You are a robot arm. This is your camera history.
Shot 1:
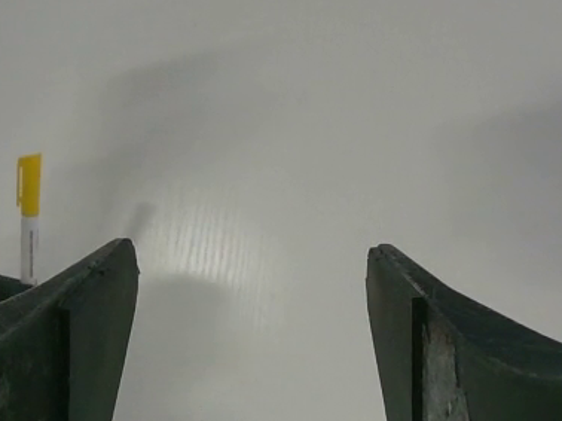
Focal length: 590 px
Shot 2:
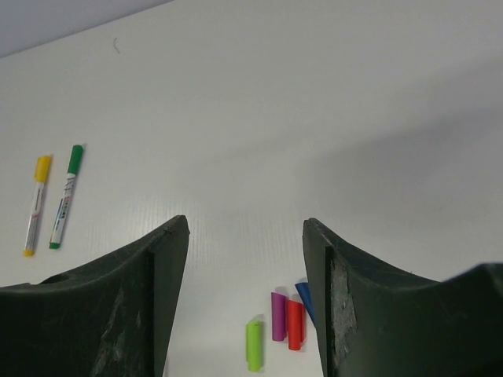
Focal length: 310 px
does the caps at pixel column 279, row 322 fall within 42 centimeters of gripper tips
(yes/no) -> yes
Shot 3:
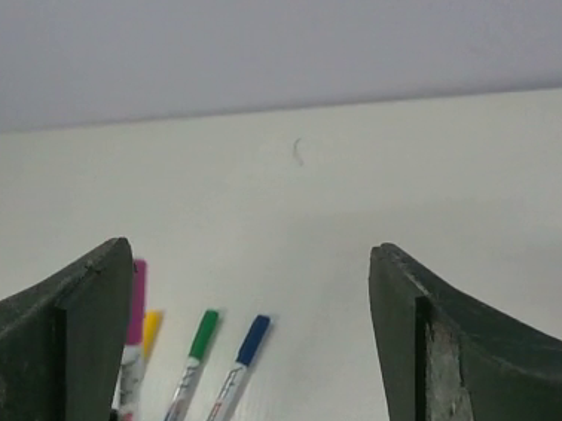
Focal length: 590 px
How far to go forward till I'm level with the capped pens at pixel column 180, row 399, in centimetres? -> approx. 7.4 centimeters
